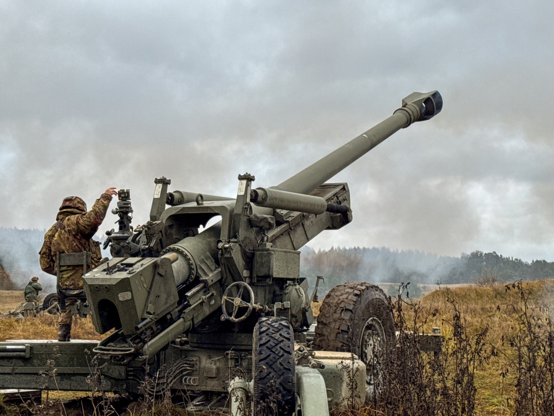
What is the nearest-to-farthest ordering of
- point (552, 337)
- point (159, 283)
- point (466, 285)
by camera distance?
point (552, 337) → point (159, 283) → point (466, 285)

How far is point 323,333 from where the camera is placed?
7043 millimetres

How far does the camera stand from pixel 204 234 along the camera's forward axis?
6.62 meters

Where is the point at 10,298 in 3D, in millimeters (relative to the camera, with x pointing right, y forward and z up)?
(-12469, 30016, -4243)

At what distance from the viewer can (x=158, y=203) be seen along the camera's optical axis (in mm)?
7016

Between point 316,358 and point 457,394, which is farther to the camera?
point 316,358

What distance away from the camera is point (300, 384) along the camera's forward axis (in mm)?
4688

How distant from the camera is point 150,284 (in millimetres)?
5652

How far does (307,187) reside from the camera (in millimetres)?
8094

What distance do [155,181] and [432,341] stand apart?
156 inches

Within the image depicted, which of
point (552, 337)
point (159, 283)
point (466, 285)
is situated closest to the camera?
point (552, 337)

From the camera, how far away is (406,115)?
10336mm

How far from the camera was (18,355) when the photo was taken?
21.0 feet

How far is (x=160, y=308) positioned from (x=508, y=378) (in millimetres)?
4788

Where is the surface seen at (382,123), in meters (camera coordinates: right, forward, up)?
(1.61, 9.77, 1.28)

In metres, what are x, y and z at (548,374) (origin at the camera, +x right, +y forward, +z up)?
(2.69, 6.35, -1.65)

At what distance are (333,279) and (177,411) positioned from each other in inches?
1232

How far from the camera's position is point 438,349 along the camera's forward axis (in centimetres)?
796

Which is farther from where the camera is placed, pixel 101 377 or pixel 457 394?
pixel 101 377

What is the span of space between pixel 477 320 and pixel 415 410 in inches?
310

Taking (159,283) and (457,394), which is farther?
(159,283)

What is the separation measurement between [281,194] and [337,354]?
1.68 meters

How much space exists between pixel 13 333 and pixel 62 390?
5.46 metres
